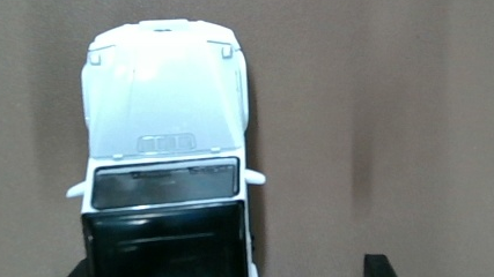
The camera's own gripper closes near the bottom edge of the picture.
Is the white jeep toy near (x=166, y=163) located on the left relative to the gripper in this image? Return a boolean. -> true
